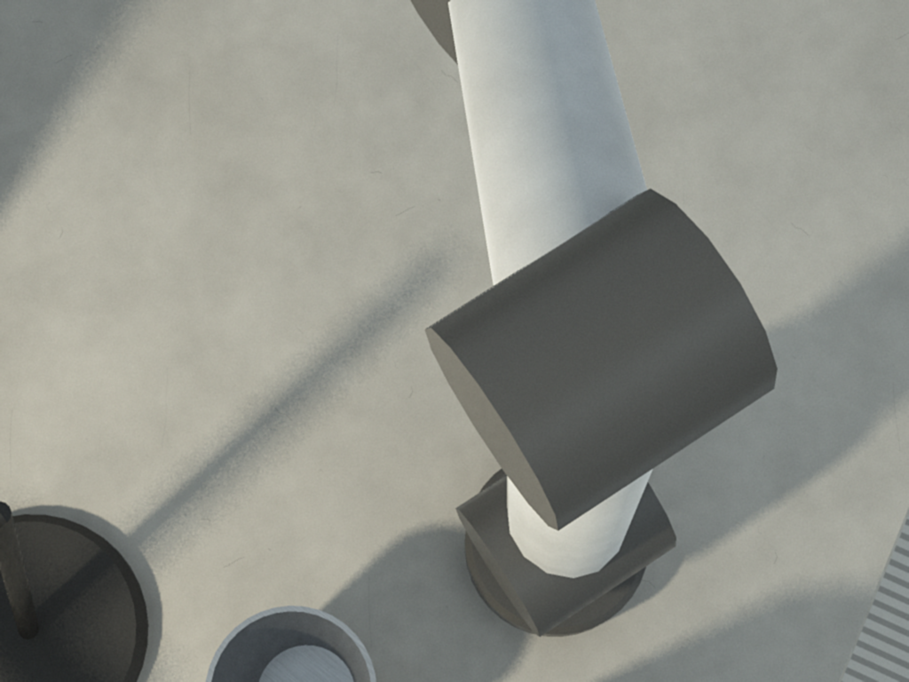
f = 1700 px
Prompt: Give the depth of the point at (x=725, y=445) relative to the camera. Give it in inches. Leave out the unit.
Response: 40.8

Prompt: Tell me the distance from the viewpoint to the point at (x=21, y=647). Give it in inches. Leave out the unit.
Response: 39.0

Prompt: how far away is the point at (x=150, y=219) from the camera in this shot
Give it in inches. Leave out the unit.
Response: 42.0

Prompt: How long would a straight line from the point at (x=725, y=445) to the point at (x=150, y=219) be? Give it in inches. Leave out the unit.
Response: 15.1

Prompt: How far does the camera sit from the point at (x=620, y=600)? Give it in inches. Leave out the unit.
Response: 38.7

Prompt: What is the depth value of the point at (x=517, y=180)? Give it in inches. Leave out the unit.
Response: 24.2

